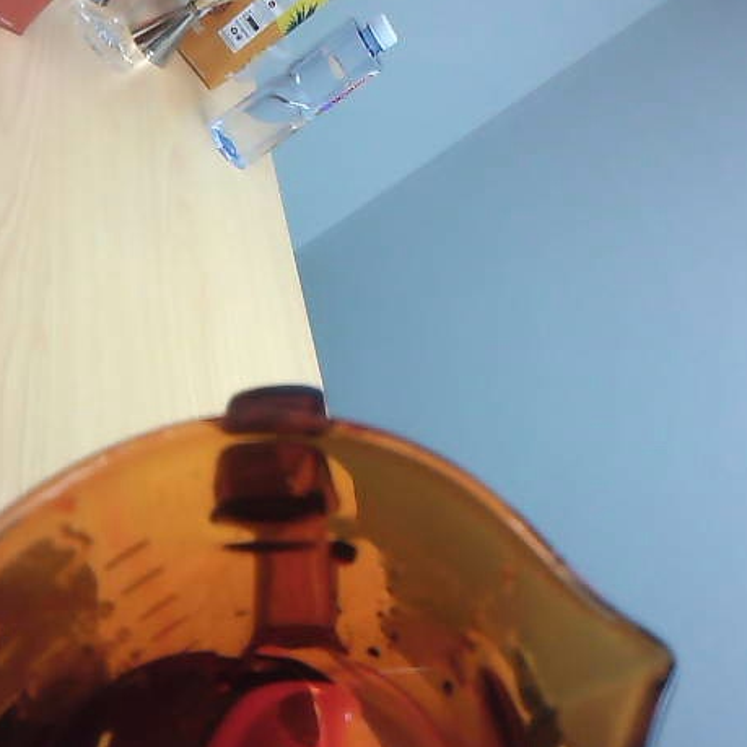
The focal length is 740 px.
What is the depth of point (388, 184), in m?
2.58
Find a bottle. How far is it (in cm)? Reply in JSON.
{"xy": [345, 59], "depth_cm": 79.0}
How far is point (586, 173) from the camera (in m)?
2.15
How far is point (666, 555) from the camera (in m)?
1.51
